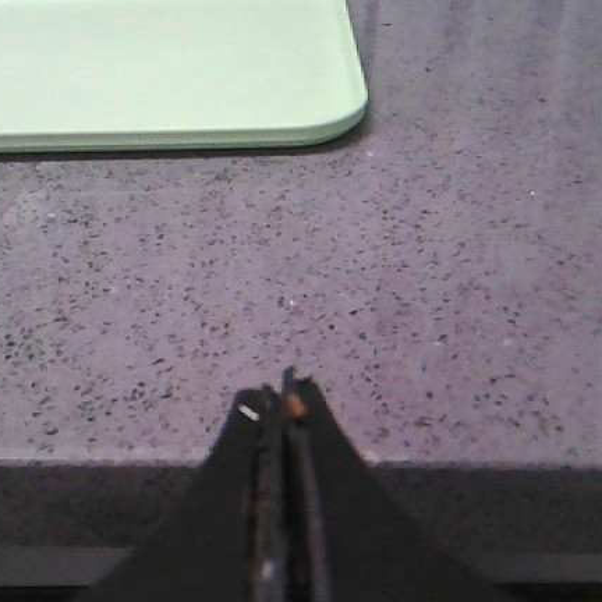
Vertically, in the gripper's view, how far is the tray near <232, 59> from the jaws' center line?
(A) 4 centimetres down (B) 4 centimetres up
B
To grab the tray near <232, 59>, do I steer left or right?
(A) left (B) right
A
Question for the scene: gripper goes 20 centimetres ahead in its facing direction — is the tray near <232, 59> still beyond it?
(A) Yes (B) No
A
